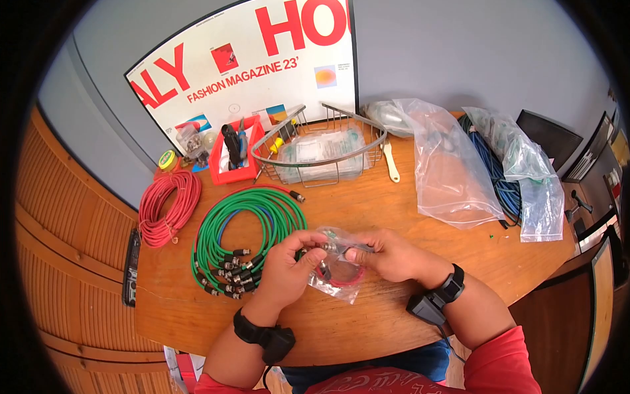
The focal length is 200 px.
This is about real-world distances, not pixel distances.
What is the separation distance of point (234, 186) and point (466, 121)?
2.306 feet

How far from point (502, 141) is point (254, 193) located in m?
0.620

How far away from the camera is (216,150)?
0.476m

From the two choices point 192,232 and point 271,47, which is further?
point 192,232

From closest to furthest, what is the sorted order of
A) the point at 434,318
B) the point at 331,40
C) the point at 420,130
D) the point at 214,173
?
the point at 434,318 < the point at 331,40 < the point at 420,130 < the point at 214,173

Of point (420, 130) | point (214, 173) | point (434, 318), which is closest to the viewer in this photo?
point (434, 318)

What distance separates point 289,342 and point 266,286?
8.9 centimetres

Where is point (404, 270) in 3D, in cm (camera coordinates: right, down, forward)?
(12.4, 10.1, 25.0)

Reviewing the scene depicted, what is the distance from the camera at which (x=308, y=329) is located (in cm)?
30.1

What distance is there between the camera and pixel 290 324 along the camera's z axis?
31.3 centimetres

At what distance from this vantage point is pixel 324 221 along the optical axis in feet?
1.316

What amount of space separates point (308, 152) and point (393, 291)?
1.143 ft

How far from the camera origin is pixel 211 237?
0.419 m

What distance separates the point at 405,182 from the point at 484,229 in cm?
21.6

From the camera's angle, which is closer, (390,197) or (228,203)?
(390,197)

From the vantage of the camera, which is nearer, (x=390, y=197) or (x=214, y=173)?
(x=390, y=197)

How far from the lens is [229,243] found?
41.4cm

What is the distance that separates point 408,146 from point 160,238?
680 millimetres

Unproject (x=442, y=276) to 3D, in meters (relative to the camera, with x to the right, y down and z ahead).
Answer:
(0.182, 0.110, 0.233)

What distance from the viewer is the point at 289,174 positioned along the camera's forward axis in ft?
1.459

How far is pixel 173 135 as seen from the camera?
0.507m

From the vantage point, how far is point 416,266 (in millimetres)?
246

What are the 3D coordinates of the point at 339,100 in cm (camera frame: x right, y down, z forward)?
(6.3, -26.1, 50.6)
